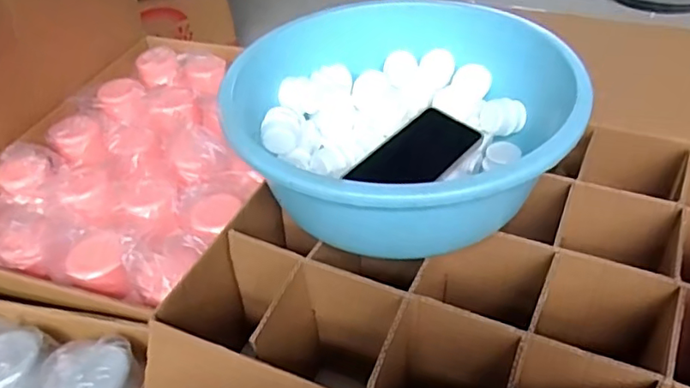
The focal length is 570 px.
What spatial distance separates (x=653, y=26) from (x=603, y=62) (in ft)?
0.26

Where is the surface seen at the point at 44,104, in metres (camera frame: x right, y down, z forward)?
(-0.546, -0.162, 1.055)

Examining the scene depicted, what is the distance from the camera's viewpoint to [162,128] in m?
0.98

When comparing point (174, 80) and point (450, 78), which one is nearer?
point (450, 78)

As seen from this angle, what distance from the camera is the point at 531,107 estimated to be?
65.6 cm

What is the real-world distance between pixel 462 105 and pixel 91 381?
521 millimetres

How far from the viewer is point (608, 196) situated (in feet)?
2.05

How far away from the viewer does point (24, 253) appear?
76.6cm

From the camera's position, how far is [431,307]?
528 mm

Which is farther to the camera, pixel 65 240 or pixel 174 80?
pixel 174 80

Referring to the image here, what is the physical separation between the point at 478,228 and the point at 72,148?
709 mm

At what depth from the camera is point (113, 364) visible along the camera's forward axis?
634 millimetres

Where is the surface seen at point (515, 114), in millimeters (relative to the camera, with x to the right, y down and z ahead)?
(196, -91, 653)

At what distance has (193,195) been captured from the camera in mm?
839

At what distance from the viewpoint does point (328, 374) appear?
26.01 inches

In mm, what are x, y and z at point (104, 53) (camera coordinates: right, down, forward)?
(-443, -257, 1072)

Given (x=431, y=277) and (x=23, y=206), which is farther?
(x=23, y=206)

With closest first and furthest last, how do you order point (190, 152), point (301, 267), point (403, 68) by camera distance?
point (301, 267) < point (403, 68) < point (190, 152)

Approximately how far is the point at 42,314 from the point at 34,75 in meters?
0.49

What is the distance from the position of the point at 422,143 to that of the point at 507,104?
0.11m

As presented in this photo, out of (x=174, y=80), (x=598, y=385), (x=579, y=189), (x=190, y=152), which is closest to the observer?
(x=598, y=385)

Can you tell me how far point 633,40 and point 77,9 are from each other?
88.7 centimetres

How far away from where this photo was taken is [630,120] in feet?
2.78
